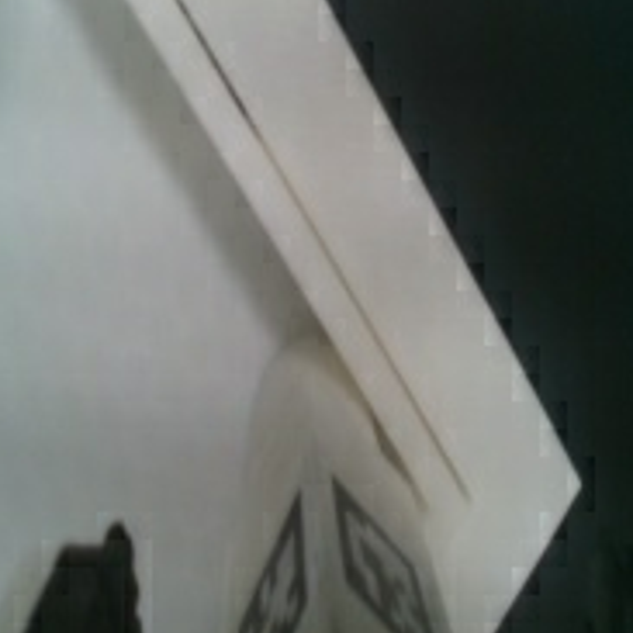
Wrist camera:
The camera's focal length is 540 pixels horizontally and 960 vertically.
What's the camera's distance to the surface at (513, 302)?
154mm

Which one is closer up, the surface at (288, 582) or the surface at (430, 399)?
The surface at (288, 582)

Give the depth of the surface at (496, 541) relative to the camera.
134mm

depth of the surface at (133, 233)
140mm

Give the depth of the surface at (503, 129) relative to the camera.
145mm

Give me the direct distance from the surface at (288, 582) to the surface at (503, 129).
94mm

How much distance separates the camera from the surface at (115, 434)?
148mm

